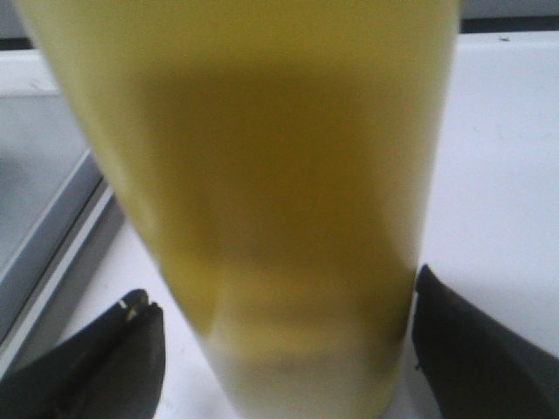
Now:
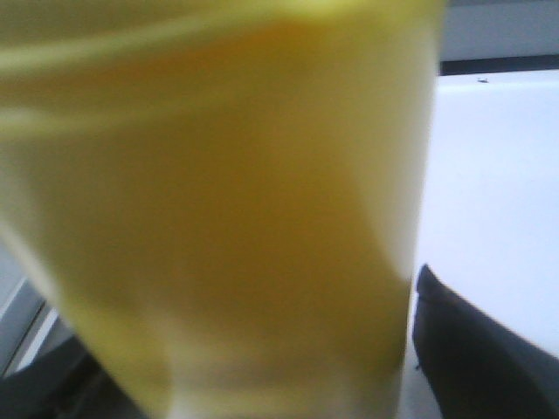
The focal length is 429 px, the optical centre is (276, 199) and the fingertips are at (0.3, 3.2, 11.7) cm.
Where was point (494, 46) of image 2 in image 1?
[518, 4]
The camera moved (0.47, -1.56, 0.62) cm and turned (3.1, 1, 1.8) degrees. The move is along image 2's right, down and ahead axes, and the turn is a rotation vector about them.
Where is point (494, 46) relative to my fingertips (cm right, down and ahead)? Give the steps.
Same point in image 1: (518, 4)
Lens distortion: small
Corrected for the turn = (518, 4) rotated by (-3.1, -1, -1.8) degrees = (497, 26)
Shift in y = 26 - 46 = -20 px
Pixels from centre = 26 - 199 = -173 px
Depth = (focal length * move down - pixels from centre * move ahead) / shift = (429 * (-1.56) - (-173) * 0.62) / (-20) = (-669.24 - (-107.26)) / (-20) = -561.98 / (-20) = 28.1 cm
Right of the camera: about 14.1 cm
Down from the camera: about -9.9 cm
Offset = (right, down, depth) - fingertips = (14.1, -9.9, 28.1) - (0.3, 3.2, 11.7) = (13.8, -13.1, 16.4) cm
Between the fingers? no
